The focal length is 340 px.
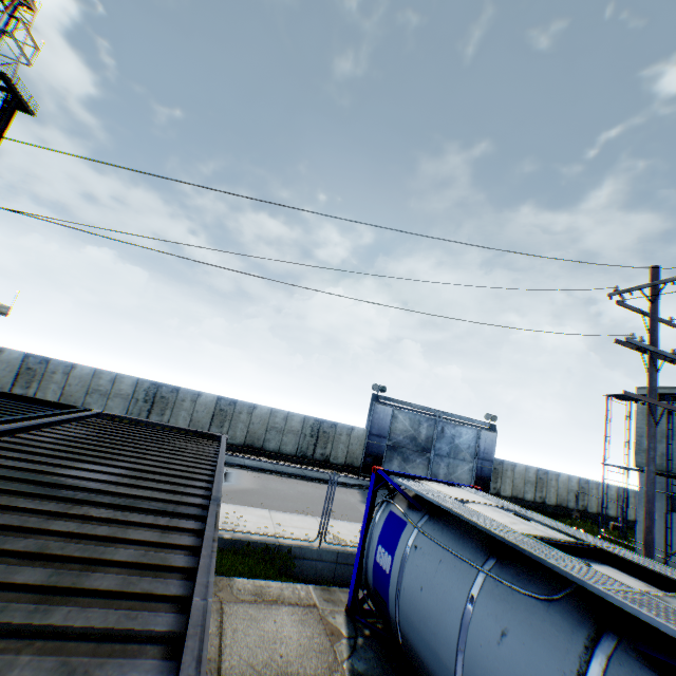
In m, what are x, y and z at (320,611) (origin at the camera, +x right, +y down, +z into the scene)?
(-0.36, 5.71, 7.06)

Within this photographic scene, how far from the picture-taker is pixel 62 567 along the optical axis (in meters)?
1.81

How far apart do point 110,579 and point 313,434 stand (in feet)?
75.6

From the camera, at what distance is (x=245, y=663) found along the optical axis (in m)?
5.23

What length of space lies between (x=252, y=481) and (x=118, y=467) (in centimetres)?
1478

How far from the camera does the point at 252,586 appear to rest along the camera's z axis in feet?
24.2

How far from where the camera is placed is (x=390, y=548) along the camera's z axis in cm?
638

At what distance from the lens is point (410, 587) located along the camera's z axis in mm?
5516

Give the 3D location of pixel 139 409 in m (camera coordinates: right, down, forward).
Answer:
(-12.38, 4.46, 21.12)

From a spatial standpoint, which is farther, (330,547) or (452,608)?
(330,547)

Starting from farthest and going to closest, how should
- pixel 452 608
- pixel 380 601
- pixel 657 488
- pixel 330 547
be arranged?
pixel 657 488 > pixel 330 547 > pixel 380 601 > pixel 452 608

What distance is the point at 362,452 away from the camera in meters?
25.0

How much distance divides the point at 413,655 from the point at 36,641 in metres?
5.93

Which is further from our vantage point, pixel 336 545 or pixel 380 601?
pixel 336 545

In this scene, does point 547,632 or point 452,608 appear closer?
point 547,632

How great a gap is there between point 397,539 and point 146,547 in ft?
17.4

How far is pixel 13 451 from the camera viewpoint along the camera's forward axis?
349 cm

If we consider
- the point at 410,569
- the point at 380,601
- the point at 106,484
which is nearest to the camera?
the point at 106,484

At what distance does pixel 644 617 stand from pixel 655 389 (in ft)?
27.3

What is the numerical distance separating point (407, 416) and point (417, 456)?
125 inches

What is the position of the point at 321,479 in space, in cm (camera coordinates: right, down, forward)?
(-101, 872, 2091)

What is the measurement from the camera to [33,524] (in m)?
2.13

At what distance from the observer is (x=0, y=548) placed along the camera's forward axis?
1813 millimetres
